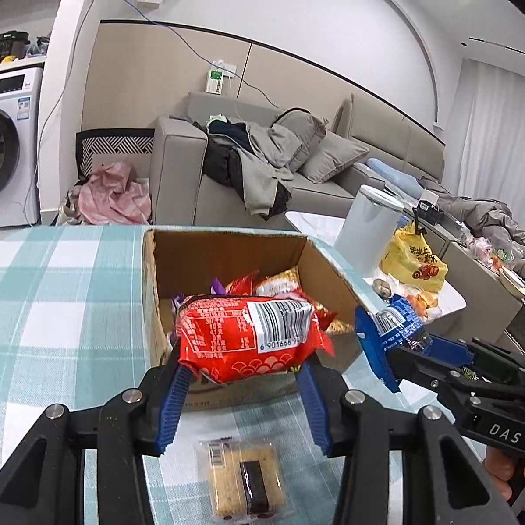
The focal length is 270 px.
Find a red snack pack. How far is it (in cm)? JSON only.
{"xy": [247, 338], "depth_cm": 10.2}
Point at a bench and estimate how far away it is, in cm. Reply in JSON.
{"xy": [32, 307], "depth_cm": 33.0}
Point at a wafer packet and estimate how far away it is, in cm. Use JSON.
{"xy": [245, 482], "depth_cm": 20.8}
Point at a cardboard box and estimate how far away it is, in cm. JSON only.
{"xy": [234, 250], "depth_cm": 39.1}
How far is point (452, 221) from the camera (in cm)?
128.4
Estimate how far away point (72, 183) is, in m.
1.728
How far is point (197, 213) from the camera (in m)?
1.507
